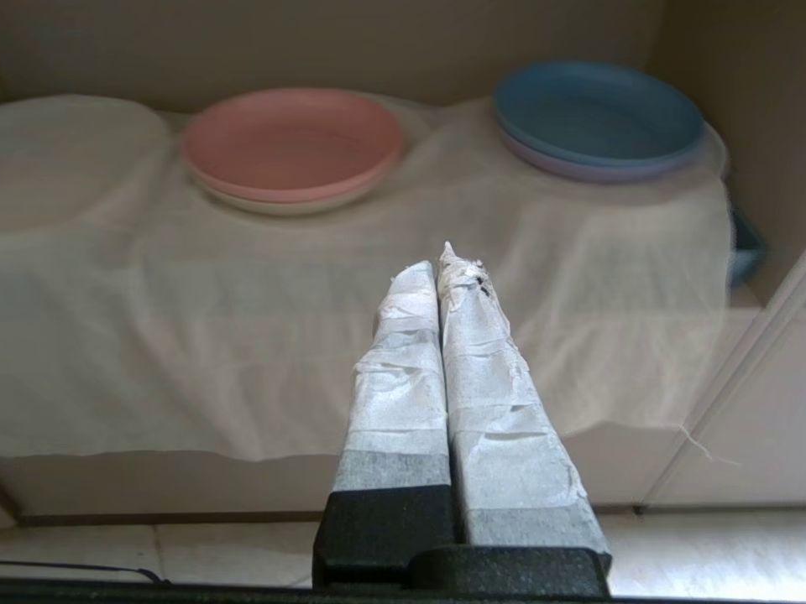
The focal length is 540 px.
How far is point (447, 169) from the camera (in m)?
0.475
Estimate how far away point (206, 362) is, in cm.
45.6
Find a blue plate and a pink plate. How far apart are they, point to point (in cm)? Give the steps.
Blue plate: at (599, 114), depth ≈ 53.2 cm
Pink plate: at (293, 143), depth ≈ 50.3 cm
Difference in the image plane ≈ 30.0 cm
Depth difference = 53.2 − 50.3 = 2.9 cm
Total distance = √(difference in the image plane² + depth difference²) = √(30.0² + 2.9²) = 30.1 cm
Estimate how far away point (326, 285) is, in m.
0.426
